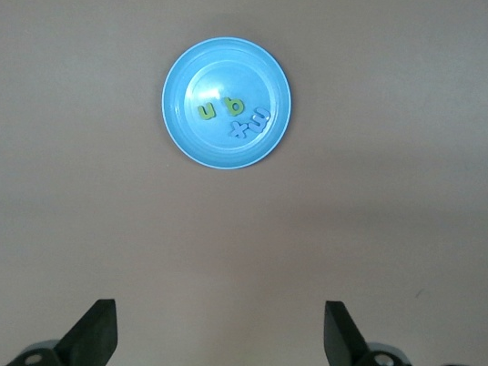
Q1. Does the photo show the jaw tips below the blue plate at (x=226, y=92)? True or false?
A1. True

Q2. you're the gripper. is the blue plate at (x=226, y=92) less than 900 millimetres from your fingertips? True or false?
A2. True

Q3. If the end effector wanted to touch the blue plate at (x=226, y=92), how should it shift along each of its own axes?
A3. 16 millimetres left, 177 millimetres up and 409 millimetres forward

